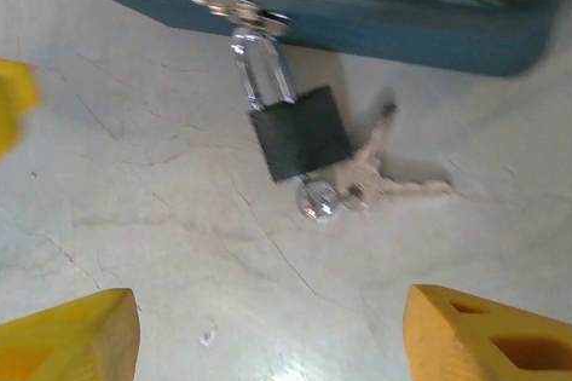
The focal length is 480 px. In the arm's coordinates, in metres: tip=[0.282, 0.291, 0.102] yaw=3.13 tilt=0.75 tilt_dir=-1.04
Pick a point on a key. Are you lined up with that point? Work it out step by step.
Key: pixel (399, 185)
Where the gripper would land if it went straight down: (375, 266)
Gap right in the picture ≈ 0.011 m
Gap up in the picture ≈ 0.029 m
Picture right, in the arm's axes = (cos(yaw), sin(yaw)) = (cos(3.13), sin(3.13)) = (-1.000, 0.012)
Picture up, in the arm's axes = (-sin(yaw), cos(yaw)) = (-0.012, -1.000)
Move = gap right × picture right + gap up × picture up = 0.011 × (-1.000, 0.012) + 0.029 × (-0.012, -1.000) = (-0.011, -0.029) m
New position = tip + move = (0.282, 0.291) + (-0.011, -0.029) = (0.271, 0.262) m
Distance to move = √((-0.011)² + (-0.029)²) = 0.031 m
Lined up (within 0.02 m)? 0.031 ≥ 0.02, so no
